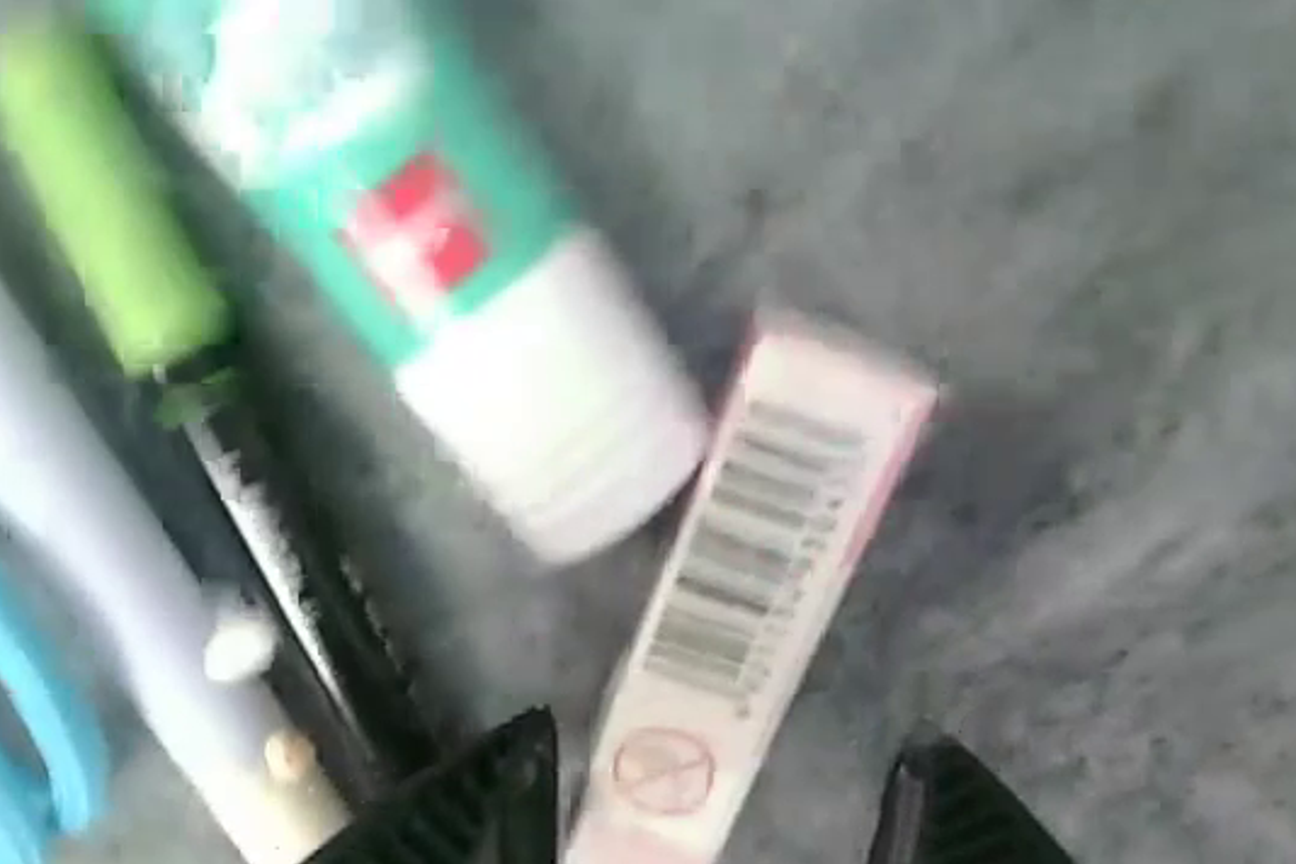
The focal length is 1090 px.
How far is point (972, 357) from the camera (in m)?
0.104
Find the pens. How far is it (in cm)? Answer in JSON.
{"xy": [290, 603], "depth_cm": 11.0}
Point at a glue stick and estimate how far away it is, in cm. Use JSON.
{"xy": [423, 226], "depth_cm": 8.4}
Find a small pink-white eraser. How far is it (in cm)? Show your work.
Position in the image: (758, 588)
Edges: (657, 582), (818, 645)
Size in pixels = √((818 − 657)² + (645 − 582)²) = 173 px
Real size ≈ 1.6 cm
Depth = focal length × real size ÷ size in pixels = 1090 × 1.6 ÷ 173 = 10.1 cm
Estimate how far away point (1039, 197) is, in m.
0.097
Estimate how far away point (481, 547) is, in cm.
11.6
